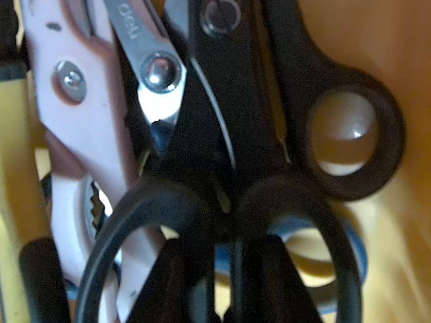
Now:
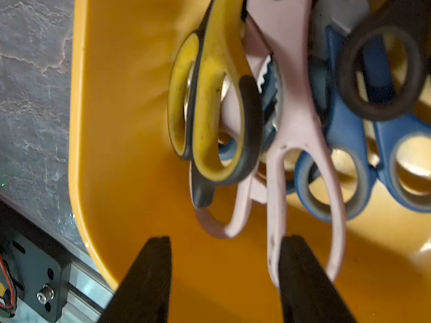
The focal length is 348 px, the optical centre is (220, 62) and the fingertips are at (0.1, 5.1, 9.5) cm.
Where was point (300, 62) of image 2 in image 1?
[125, 182]
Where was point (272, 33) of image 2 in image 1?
[80, 148]
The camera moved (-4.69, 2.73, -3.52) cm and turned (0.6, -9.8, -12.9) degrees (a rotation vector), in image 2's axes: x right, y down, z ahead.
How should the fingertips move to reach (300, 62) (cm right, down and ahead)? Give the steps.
Match in image 1: (125, 182)
Lens distortion: small
With the camera's turn undone = (125, 182) rotated by (-0.6, 9.8, 12.9) degrees = (162, 165)
Shift in x = 162 − 300 = -138 px
Pixels from centre = 162 − 220 = -58 px
Depth = (focal length × move right − pixels from centre × move ahead) ÷ shift = (348 × (-4.69) − (-58) × (-3.52)) ÷ (-138) = (-1632.12 − 204.16) ÷ (-138) = -1836.28 ÷ (-138) = 13.3 cm
Right of the camera = (x − centre x) × depth ÷ focal length = (300 − 220) × 13.3 ÷ 348 = 3.1 cm
Down from the camera = (y − centre y) × depth ÷ focal length = (62 − 62) × 13.3 ÷ 348 = 0.0 cm
Offset = (right, down, depth) − fingertips = (3.1, 0.0, 13.3) − (0.1, 5.1, 9.5) = (3.0, -5.1, 3.8) cm
Between the fingers? no
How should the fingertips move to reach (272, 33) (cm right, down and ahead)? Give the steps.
Match in image 1: (80, 148)
Lens distortion: small
With the camera's turn undone = (80, 148) rotated by (-0.6, 9.8, 12.9) degrees = (130, 122)
Shift in x = 130 − 272 = -142 px
Pixels from centre = 130 − 220 = -90 px
Depth = (focal length × move right − pixels from centre × move ahead) ÷ shift = (348 × (-4.69) − (-90) × (-3.52)) ÷ (-142) = (-1632.12 − 316.8) ÷ (-142) = -1948.92 ÷ (-142) = 13.7 cm
Right of the camera = (x − centre x) × depth ÷ focal length = (272 − 220) × 13.7 ÷ 348 = 2.0 cm
Down from the camera = (y − centre y) × depth ÷ focal length = (33 − 62) × 13.7 ÷ 348 = -1.1 cm
Offset = (right, down, depth) − fingertips = (2.0, -1.1, 13.7) − (0.1, 5.1, 9.5) = (1.9, -6.2, 4.2) cm
Between the fingers? no
